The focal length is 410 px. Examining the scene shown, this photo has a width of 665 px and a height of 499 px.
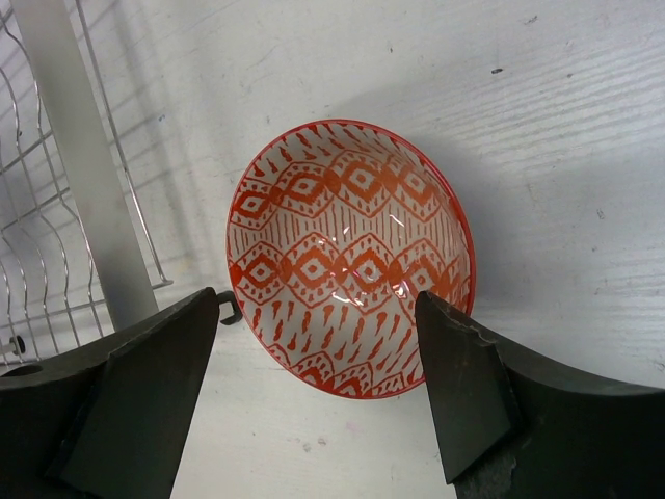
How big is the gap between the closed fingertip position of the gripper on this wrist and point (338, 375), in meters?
0.06

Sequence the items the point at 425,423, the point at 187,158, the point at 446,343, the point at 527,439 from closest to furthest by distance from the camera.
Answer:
the point at 527,439 → the point at 446,343 → the point at 425,423 → the point at 187,158

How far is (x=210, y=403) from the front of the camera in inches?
12.64

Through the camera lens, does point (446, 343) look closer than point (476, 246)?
Yes

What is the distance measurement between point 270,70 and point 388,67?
74 mm

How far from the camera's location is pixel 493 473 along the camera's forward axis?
0.08m

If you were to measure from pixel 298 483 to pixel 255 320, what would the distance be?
156mm

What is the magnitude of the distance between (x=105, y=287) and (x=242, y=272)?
0.08 m

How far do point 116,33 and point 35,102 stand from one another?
139 mm

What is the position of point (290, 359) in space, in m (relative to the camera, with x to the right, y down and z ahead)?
(-0.020, 0.050, 0.195)

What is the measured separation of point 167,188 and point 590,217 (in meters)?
0.27

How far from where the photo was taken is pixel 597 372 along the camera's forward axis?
0.576ft

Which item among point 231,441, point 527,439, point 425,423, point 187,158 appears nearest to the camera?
point 527,439

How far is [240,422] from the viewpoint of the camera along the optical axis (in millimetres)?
307

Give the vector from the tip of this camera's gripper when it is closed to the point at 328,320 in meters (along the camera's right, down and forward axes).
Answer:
(0.004, 0.018, 0.066)

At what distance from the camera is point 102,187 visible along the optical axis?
0.23m

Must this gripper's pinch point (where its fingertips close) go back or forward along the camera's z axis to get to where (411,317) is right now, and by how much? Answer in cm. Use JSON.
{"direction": "forward", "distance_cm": 4.7}

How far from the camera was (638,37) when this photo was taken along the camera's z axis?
14.8cm

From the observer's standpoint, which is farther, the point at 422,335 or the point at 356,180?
the point at 356,180

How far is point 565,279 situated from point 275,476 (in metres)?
0.24

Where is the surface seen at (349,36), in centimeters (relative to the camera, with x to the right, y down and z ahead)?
(0.9, -11.1, 20.5)

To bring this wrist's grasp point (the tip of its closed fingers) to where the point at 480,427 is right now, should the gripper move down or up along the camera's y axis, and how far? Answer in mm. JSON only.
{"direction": "down", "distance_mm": 20}

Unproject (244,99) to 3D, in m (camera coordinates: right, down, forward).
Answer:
(-0.054, -0.095, 0.246)

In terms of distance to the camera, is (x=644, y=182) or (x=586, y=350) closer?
(x=644, y=182)

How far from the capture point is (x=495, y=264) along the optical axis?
7.46 inches

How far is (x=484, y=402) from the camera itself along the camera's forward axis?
0.08 meters

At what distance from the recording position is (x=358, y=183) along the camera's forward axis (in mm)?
201
